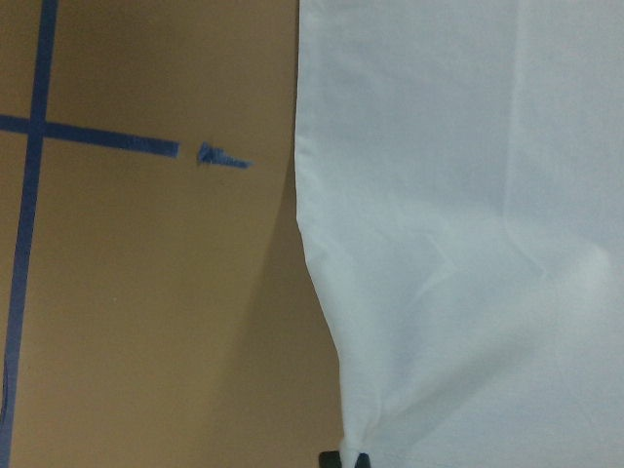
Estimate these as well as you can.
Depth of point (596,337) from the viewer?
308 mm
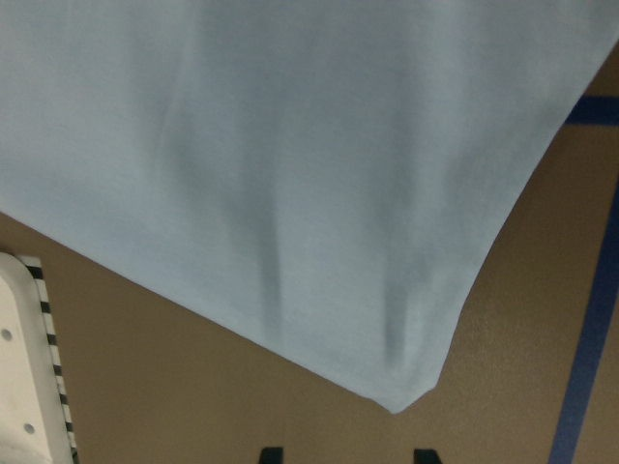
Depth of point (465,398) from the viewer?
200 mm
